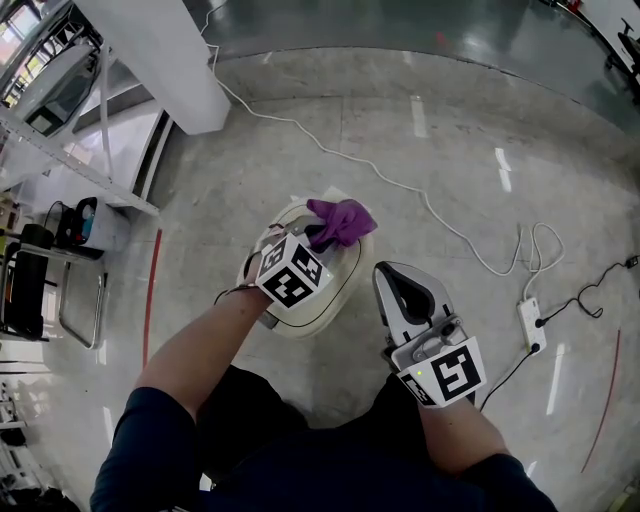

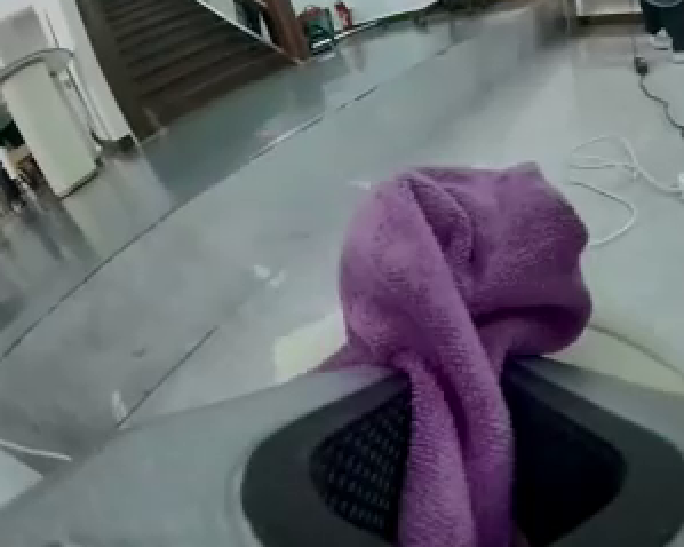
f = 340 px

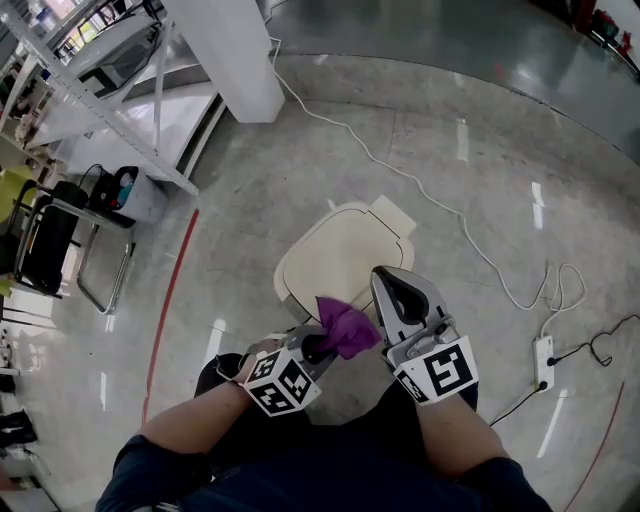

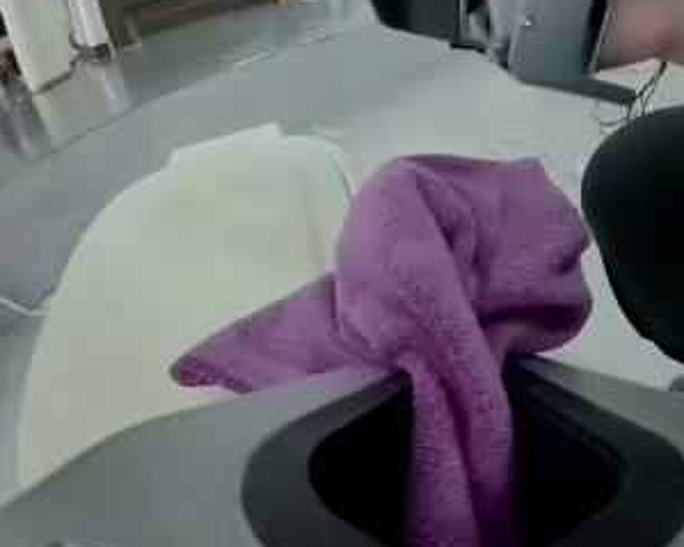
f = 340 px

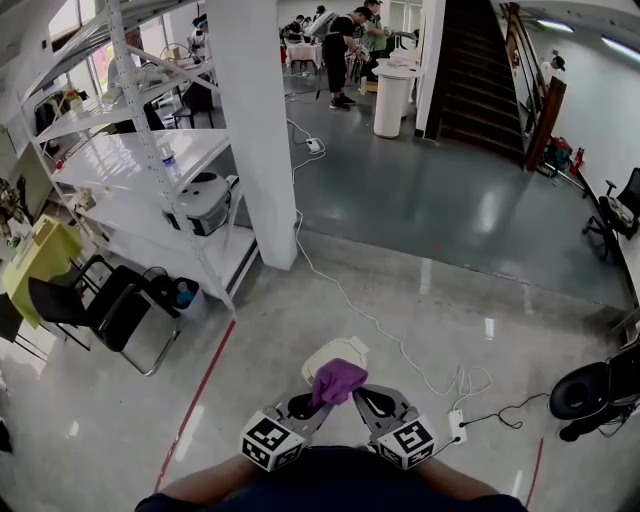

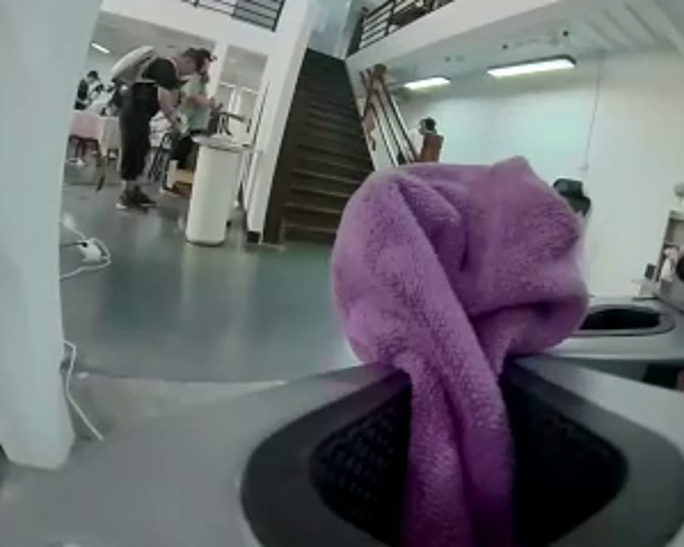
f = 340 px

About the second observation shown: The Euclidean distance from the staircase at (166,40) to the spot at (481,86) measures 291.2 cm.
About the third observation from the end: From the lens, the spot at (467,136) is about 93.7 cm away.
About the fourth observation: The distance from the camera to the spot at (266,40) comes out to 115.2 cm.
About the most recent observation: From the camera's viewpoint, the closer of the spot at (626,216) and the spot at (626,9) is the spot at (626,9).
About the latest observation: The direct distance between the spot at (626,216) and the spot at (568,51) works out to 195.2 cm.
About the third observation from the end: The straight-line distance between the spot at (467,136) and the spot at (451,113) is 18.2 cm.
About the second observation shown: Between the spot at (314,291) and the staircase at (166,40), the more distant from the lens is the staircase at (166,40).
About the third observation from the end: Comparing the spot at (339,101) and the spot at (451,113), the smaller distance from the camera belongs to the spot at (451,113).
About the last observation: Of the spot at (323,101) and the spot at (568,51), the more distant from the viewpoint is the spot at (323,101).
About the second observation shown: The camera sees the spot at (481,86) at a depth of 132.6 cm.
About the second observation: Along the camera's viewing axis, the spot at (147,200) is 97.2 cm out.
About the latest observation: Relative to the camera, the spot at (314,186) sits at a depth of 366.9 cm.
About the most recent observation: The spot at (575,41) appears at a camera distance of 233.9 cm.
